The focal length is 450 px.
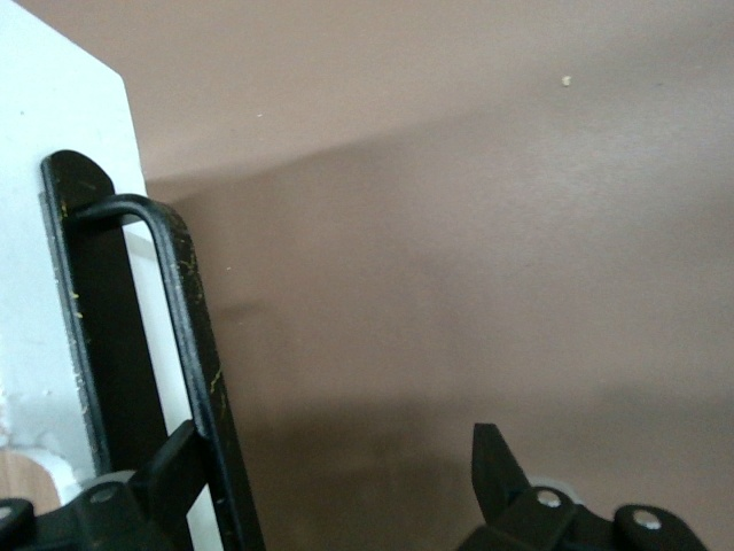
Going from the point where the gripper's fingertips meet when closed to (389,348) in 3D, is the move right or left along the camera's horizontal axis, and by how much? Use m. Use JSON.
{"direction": "right", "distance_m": 0.022}

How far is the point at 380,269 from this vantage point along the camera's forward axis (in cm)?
28.2

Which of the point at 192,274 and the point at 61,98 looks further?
the point at 61,98

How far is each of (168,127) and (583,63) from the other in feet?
0.921

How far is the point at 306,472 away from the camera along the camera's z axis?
0.286m

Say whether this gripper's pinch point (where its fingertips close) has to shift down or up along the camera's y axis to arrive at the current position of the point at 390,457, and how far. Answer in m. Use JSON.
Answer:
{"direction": "down", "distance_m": 0.047}

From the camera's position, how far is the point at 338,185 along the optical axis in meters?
0.291

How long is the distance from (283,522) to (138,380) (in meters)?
0.178

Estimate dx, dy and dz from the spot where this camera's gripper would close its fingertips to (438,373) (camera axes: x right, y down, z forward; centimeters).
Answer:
(5.2, -0.5, 10.7)

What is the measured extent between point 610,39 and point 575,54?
0.021 m

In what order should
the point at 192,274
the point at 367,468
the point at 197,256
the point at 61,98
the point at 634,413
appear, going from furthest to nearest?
the point at 197,256 → the point at 367,468 → the point at 634,413 → the point at 61,98 → the point at 192,274

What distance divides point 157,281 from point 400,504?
19.6 centimetres

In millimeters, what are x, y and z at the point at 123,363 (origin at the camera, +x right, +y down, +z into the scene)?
(-88, 29, 157)

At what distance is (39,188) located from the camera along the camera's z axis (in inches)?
6.02

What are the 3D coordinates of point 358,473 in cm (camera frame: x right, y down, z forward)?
(-0.8, 12.1, 27.9)

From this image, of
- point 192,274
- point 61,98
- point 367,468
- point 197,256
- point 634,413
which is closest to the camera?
point 192,274

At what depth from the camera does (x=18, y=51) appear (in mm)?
160

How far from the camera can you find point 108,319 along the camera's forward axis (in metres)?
0.157

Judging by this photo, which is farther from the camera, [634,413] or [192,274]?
[634,413]

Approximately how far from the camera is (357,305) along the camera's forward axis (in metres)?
0.284

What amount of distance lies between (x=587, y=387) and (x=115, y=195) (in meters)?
0.252

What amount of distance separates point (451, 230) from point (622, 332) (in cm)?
11.3

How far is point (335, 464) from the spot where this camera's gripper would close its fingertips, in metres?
0.130

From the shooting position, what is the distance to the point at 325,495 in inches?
11.12

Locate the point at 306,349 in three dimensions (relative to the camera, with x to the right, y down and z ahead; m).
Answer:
(-0.042, 0.045, 0.290)

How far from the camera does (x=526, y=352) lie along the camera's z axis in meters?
0.261

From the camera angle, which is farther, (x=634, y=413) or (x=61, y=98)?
(x=634, y=413)
